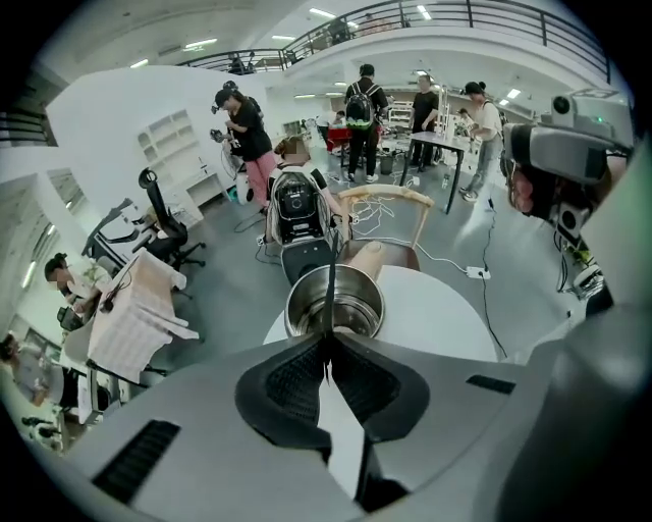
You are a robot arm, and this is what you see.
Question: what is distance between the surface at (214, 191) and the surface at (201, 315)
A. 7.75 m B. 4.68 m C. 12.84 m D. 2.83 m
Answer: D. 2.83 m

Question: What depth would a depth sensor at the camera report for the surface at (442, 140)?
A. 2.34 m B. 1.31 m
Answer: B. 1.31 m

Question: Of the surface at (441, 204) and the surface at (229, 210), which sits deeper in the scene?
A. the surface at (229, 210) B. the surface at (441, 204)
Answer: A. the surface at (229, 210)

